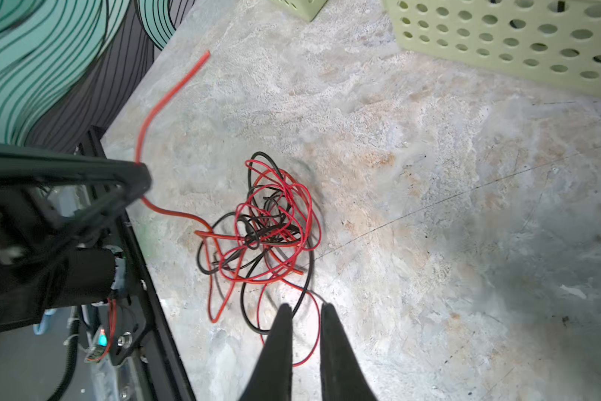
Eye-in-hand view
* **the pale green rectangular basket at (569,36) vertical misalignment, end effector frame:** Up: 9.0cm.
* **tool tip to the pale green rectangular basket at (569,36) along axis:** 9.8cm.
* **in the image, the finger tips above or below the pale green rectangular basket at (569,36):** Below.
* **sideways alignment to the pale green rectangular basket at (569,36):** Right: 15.0cm.
